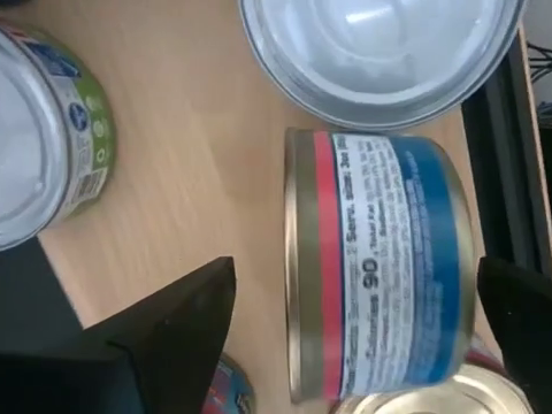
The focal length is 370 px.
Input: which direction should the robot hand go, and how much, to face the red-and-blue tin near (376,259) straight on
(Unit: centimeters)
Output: Right by 0.2 cm and up by 1.4 cm
